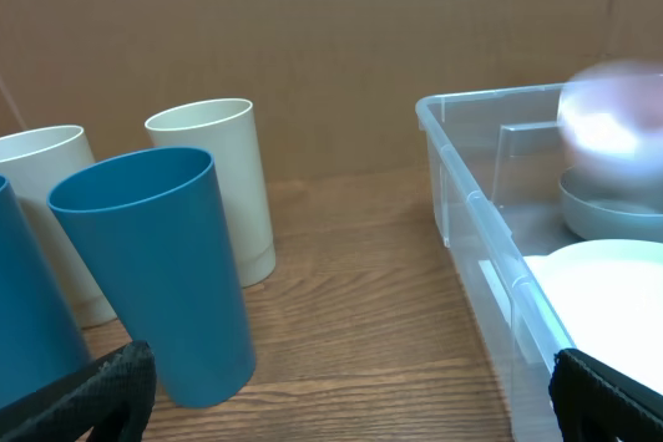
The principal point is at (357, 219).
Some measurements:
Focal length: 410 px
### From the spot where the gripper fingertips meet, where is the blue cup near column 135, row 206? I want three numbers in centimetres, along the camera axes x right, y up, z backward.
[-10.9, 4.0, -10.4]

